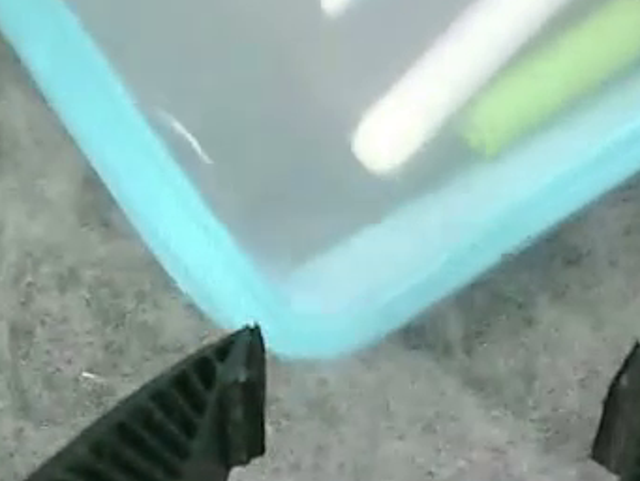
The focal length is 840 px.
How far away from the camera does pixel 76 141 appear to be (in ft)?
0.569

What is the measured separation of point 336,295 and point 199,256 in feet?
0.100

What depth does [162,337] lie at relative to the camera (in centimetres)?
18.6

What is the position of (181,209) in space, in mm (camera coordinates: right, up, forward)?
(-29, 7, 178)

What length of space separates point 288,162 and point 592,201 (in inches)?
2.59

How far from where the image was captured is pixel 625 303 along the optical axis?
0.188 meters

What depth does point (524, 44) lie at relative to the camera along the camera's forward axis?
17.2cm

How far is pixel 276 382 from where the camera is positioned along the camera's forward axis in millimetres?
190

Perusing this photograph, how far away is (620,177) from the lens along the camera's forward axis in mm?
179

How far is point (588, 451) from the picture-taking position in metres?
0.197

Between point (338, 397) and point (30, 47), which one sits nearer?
point (30, 47)

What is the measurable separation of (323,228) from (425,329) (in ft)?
0.107

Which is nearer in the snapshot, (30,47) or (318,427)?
(30,47)

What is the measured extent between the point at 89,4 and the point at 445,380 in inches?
4.32

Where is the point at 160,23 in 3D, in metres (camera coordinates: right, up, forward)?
(-0.032, 0.043, 0.168)

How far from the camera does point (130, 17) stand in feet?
0.547

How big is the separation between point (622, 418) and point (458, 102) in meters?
0.083

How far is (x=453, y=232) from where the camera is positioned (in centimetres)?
18.2

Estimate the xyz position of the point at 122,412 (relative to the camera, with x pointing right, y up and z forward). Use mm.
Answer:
(-25, -22, 110)

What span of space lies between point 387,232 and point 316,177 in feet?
0.064
